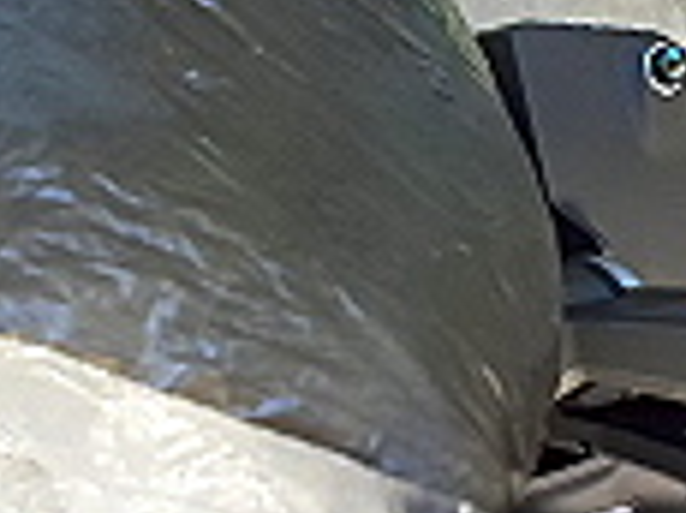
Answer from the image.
estimated depth of pixel (623,193) = 51.5 centimeters
pixel (623,92) depth estimate = 54.9 centimeters
greater camera distance (pixel (659,510), pixel (551,205)) = pixel (551,205)
pixel (629,110) depth value = 54.9 centimeters
sensor-to-pixel (605,62) distance = 54.4 centimeters
range to pixel (521,44) = 51.3 centimeters
est. distance pixel (623,193) to pixel (521,44) = 17.2 centimeters
